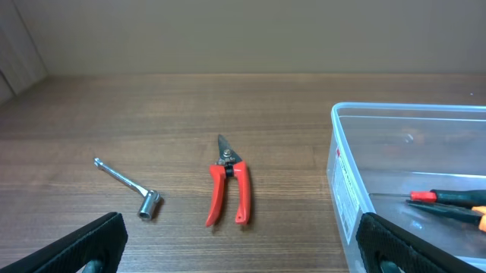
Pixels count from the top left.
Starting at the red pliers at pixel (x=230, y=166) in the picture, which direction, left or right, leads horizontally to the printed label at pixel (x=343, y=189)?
Right.
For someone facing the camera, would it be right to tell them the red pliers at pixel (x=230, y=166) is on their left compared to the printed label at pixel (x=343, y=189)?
No.
